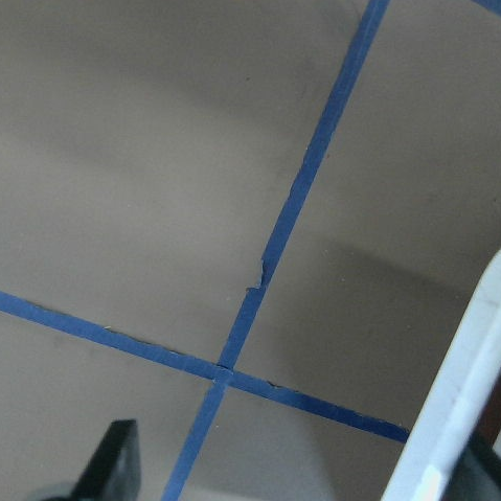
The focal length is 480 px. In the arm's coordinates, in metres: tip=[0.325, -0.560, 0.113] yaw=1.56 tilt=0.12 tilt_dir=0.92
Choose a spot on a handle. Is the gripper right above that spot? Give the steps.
Handle: pixel (479, 344)
Where the gripper would land: (249, 320)
Offset right in the image: about 0.056 m
Offset up in the image: about 0.033 m, after correcting for the viewing angle (in raw pixels, the point is below the landing spot)
Image right, in the arm's axes = (cos(yaw), sin(yaw)) = (cos(1.56), sin(1.56)) = (0.011, 1.000)
Image up, in the arm's axes = (-sin(yaw), cos(yaw)) = (-1.000, 0.011)
Move = offset right * image right + offset up * image up = 0.056 * (0.011, 1.000) + 0.033 * (-1.000, 0.011) = (-0.032, 0.056) m
Target = tip + move = (0.325, -0.560) + (-0.032, 0.056) = (0.293, -0.504) m
Length of the move = sqrt((-0.032)^2 + 0.056^2) = 0.064 m
Lined up (within 0.02 m)? 0.064 >= 0.02, so no
